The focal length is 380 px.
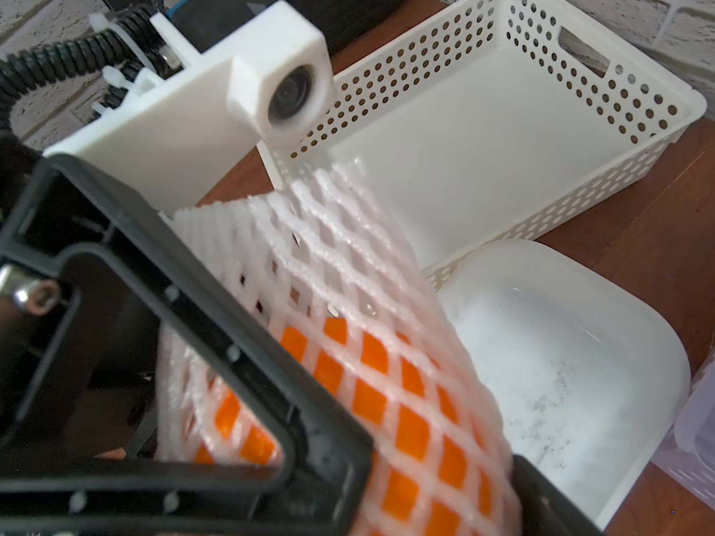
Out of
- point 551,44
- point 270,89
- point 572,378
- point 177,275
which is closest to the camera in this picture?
point 177,275

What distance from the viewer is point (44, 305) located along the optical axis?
7.2cm

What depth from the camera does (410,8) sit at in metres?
0.561

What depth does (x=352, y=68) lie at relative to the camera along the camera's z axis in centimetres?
42.8

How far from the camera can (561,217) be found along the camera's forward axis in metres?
0.356

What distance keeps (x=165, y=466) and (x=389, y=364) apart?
44 mm

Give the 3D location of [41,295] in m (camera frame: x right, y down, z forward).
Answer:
(-0.062, 0.005, 0.071)

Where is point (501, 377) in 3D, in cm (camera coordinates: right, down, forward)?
(12.3, 8.8, 33.6)

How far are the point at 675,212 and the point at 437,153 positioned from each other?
0.749 feet

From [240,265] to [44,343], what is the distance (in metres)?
0.041

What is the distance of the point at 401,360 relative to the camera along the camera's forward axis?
79 mm

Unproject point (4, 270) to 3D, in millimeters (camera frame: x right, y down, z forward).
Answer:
(-66, 0, 68)

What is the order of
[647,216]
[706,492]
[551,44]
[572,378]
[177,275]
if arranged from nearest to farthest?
[177,275] → [706,492] → [572,378] → [647,216] → [551,44]

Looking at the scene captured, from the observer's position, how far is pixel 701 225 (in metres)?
0.349

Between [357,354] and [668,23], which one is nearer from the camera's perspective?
[357,354]

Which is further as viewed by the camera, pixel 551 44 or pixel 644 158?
pixel 551 44

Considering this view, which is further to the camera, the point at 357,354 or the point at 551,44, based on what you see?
the point at 551,44

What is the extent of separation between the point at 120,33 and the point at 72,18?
0.496 meters

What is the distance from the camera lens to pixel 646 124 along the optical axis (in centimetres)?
36.0

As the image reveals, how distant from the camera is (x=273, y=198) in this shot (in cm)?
9.4

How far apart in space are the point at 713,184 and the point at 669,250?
76 millimetres

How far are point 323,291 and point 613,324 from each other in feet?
0.995

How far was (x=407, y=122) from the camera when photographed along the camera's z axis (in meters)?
0.478
